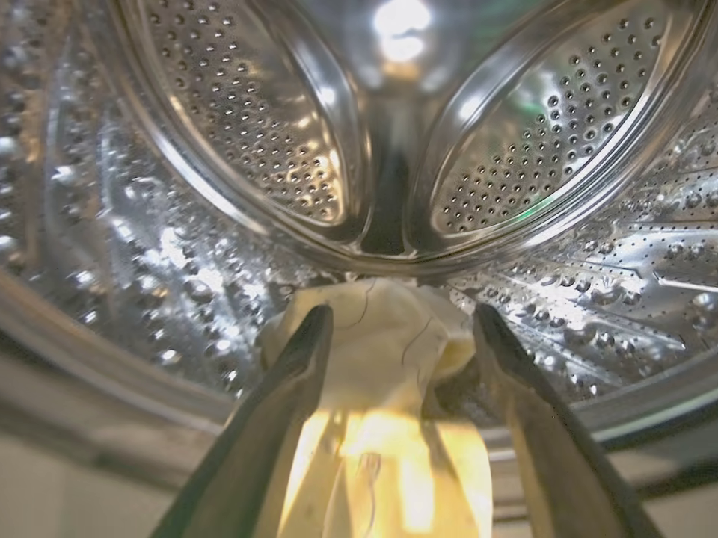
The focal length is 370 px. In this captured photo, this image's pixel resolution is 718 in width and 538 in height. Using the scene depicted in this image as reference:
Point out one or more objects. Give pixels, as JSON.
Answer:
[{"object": "steel drum", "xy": [712, 186]}]

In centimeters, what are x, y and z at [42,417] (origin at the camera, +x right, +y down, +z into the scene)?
(-11.7, 5.5, 14.5)

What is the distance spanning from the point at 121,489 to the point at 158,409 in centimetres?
3.6

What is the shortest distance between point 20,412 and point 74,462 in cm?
2.6

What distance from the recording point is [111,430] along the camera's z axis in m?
0.161

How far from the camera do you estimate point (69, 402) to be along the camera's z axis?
15.6 cm

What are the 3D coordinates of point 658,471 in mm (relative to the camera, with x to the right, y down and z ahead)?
(119, 81, 130)

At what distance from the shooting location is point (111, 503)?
14.5 cm

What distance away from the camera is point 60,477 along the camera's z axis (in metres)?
0.139

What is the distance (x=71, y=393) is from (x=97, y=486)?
1.51 inches

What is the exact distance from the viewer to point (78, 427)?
15.3cm

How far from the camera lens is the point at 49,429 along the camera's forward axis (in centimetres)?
14.5

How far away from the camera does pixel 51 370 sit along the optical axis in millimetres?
157

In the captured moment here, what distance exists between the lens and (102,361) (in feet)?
0.583
